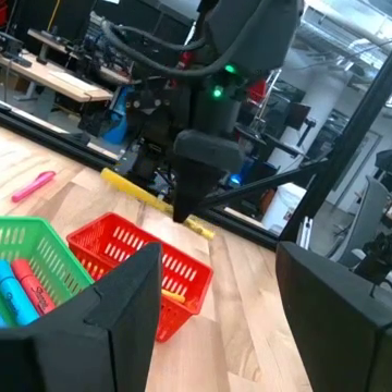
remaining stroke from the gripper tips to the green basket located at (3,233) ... 20.5 centimeters.
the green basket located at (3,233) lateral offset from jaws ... Left by 18.8 centimeters.
